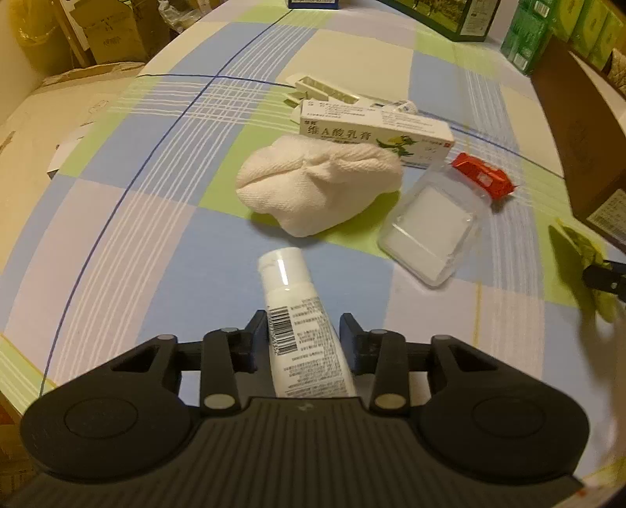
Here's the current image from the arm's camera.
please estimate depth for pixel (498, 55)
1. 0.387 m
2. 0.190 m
1
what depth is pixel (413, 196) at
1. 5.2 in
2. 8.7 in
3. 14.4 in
2
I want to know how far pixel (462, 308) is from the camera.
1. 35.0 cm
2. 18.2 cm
2
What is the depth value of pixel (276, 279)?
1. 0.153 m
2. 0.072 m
1
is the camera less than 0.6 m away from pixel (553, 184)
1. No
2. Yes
2
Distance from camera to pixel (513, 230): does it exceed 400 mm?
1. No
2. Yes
1
